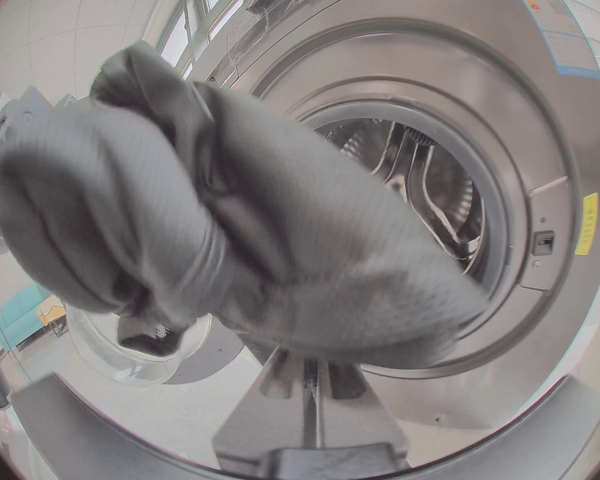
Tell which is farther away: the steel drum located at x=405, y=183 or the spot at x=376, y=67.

The steel drum located at x=405, y=183.

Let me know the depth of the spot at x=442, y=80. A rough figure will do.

9 centimeters.

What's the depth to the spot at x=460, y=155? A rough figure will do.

11 centimeters.

